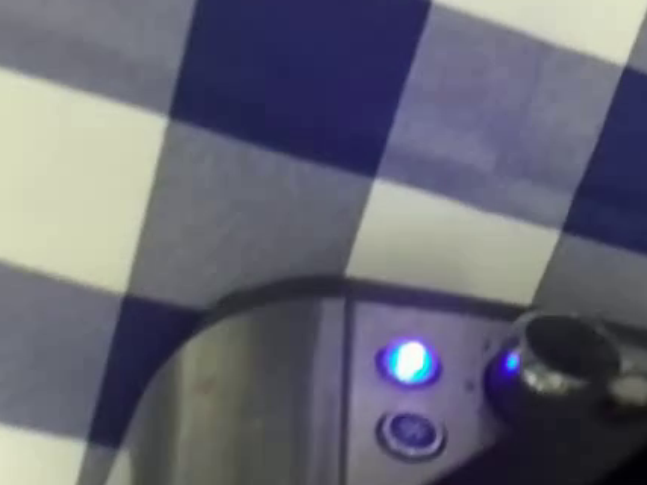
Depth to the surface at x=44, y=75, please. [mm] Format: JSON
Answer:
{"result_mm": 238}
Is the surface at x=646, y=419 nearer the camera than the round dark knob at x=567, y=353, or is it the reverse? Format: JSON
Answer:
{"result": "surface at x=646, y=419"}
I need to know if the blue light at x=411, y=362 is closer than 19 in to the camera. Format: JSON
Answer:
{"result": true}
